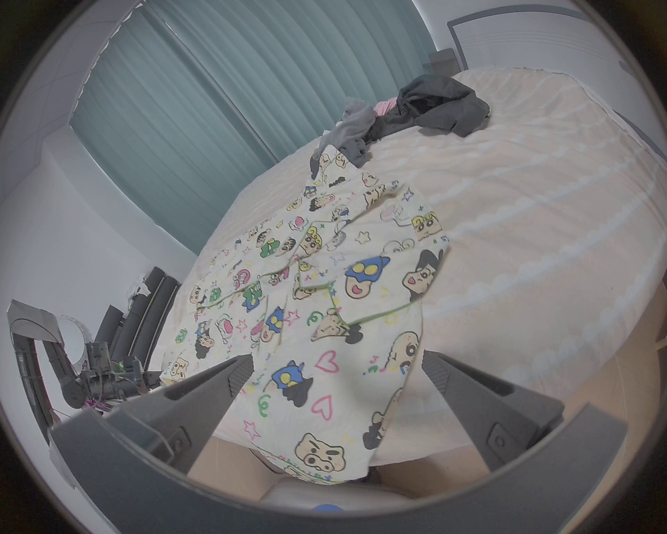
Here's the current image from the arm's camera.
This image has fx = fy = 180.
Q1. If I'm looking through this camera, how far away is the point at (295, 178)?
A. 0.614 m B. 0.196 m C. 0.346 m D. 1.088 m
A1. A

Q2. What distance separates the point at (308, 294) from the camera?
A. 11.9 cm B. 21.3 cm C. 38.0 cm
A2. B

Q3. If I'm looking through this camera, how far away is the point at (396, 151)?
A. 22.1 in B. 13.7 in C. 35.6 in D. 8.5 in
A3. B

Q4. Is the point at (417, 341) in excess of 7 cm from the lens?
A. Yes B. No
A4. A

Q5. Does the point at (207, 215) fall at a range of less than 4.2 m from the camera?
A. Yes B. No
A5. A

